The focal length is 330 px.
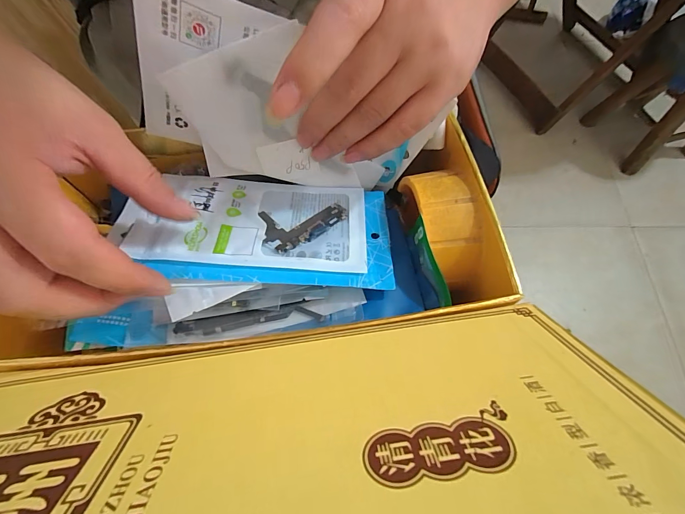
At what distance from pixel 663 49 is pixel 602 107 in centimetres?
18.5

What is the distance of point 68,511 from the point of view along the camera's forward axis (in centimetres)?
9.1

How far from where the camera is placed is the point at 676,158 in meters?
1.01

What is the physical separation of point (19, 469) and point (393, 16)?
0.730 feet

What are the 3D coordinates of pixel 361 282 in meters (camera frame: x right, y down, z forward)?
(0.012, 0.016, 0.205)

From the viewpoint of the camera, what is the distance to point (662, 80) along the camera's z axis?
83.5 centimetres

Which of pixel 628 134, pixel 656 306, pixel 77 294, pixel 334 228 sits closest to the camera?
pixel 77 294

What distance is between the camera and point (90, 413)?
0.414 ft

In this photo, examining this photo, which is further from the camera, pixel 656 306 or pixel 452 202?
pixel 656 306

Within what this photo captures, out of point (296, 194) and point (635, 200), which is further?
point (635, 200)

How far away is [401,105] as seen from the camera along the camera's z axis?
0.597 ft

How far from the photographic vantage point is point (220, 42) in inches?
6.94

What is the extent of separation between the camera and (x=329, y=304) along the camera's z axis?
0.691ft

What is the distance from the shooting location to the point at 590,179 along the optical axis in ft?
3.31

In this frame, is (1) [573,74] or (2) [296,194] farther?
(1) [573,74]

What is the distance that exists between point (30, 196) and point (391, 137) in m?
0.17

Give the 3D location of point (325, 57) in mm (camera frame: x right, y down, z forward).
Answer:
(-7, -81, 136)

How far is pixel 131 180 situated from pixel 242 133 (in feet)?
0.24

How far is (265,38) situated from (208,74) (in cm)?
3.7

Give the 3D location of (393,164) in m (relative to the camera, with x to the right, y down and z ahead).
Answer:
(0.037, -0.068, 0.245)

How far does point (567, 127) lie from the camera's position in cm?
107.9

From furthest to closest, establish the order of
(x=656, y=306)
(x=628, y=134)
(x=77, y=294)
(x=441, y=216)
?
(x=628, y=134)
(x=656, y=306)
(x=441, y=216)
(x=77, y=294)

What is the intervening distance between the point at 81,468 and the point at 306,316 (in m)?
0.12
